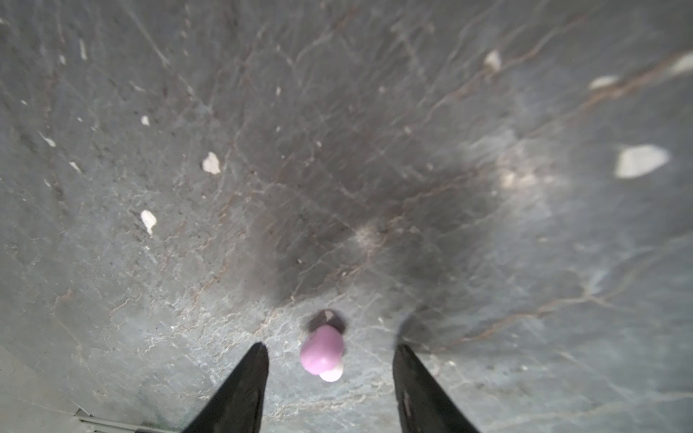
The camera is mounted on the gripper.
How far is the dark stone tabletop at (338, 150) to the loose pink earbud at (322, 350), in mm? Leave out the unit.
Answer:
74
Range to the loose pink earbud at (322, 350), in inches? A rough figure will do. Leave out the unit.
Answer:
4
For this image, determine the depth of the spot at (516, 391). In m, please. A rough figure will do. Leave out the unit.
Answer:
0.09
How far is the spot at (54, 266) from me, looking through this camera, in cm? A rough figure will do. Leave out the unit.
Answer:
16
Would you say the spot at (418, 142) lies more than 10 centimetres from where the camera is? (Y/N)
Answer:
N
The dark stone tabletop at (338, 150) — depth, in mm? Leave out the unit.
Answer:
70
